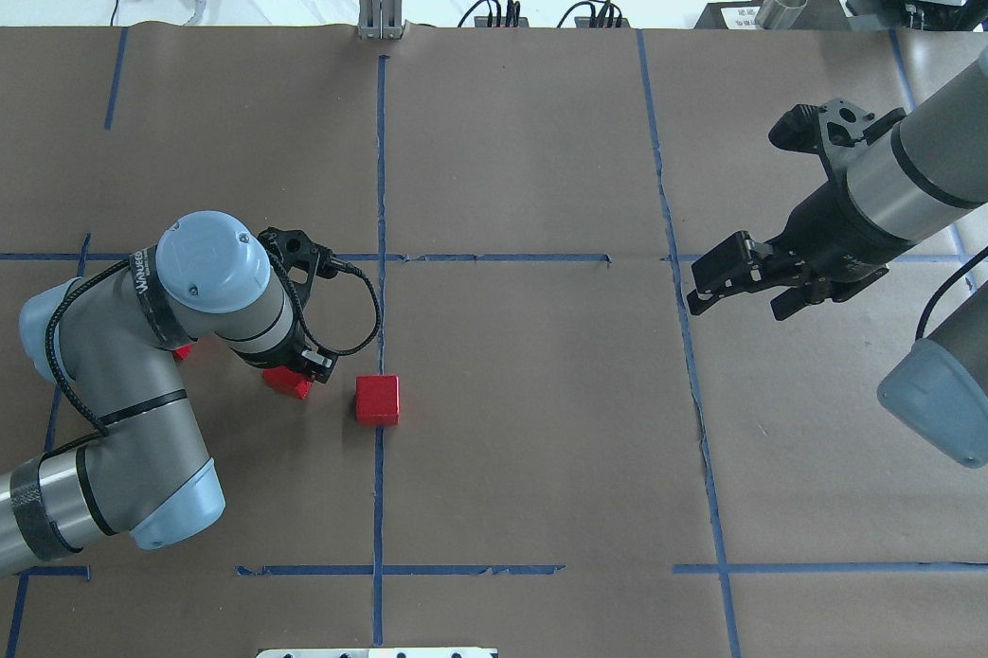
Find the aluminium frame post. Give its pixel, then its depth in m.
(380, 17), 0.990 m
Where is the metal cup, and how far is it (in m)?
(777, 12), 1.076 m
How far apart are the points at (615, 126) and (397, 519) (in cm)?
64.8
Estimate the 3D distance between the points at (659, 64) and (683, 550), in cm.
71.6
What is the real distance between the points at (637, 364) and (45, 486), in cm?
67.6
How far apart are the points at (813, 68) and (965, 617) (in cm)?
78.2
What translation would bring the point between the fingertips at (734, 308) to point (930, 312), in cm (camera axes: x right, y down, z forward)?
12.2, 0.7, -8.0
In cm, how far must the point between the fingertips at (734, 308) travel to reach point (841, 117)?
18.7
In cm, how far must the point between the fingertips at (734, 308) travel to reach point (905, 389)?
21.5
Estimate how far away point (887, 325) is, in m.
0.864
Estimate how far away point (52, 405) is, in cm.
82.0
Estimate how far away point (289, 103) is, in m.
0.986
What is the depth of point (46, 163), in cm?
94.0
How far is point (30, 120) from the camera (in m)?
0.974
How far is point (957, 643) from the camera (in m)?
0.734
